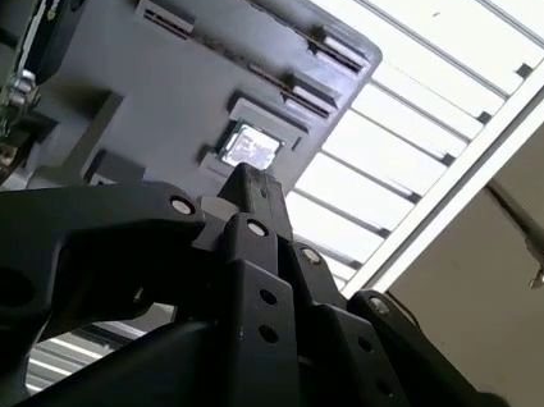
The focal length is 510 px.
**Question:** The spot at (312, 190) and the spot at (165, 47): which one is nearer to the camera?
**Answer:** spot at (165, 47)

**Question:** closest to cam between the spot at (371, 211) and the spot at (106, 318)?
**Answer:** spot at (106, 318)

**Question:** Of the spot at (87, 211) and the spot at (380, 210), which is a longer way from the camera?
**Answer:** spot at (380, 210)

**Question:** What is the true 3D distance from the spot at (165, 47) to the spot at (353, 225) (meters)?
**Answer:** 0.21

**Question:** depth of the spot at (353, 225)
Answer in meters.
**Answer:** 0.43

